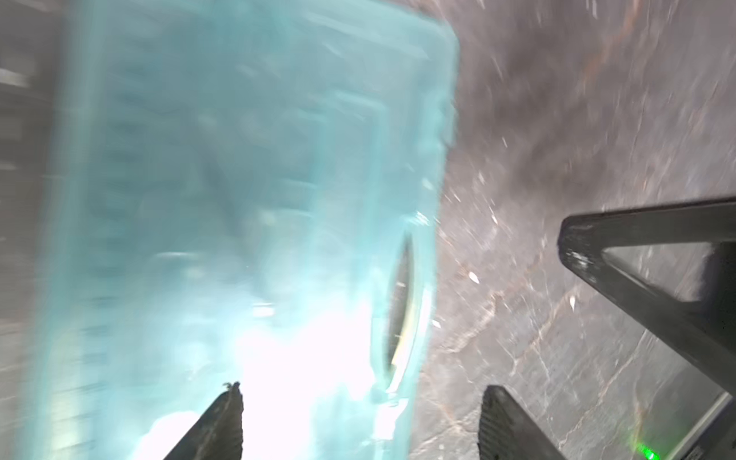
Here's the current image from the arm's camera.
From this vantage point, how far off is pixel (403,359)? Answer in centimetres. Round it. approx. 20 centimetres
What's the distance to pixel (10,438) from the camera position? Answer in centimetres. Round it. approx. 14 centimetres
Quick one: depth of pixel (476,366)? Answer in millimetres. approx. 223 millimetres
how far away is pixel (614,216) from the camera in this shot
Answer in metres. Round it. approx. 0.13 metres
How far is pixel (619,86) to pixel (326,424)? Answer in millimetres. approx. 257 millimetres
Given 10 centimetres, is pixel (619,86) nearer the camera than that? nope
